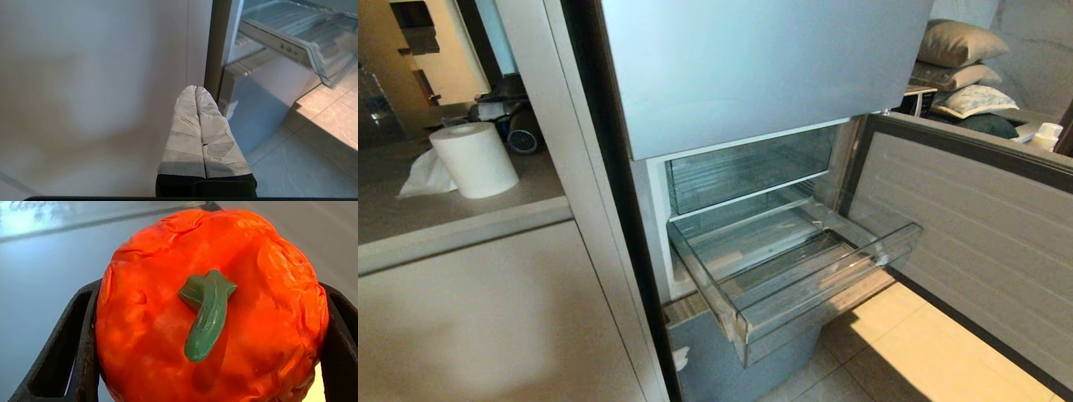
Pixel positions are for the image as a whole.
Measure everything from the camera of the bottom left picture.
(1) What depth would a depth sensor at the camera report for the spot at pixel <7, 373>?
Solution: 82.3 centimetres
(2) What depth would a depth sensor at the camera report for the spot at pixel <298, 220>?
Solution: 39.8 centimetres
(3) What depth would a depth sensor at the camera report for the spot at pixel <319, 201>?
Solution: 36.6 centimetres
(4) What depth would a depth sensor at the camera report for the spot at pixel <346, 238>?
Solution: 35.1 centimetres
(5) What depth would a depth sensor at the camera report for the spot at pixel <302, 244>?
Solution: 40.1 centimetres
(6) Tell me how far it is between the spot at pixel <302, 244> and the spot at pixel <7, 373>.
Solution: 71.8 centimetres
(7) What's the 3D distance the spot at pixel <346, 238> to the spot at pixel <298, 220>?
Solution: 6.3 centimetres
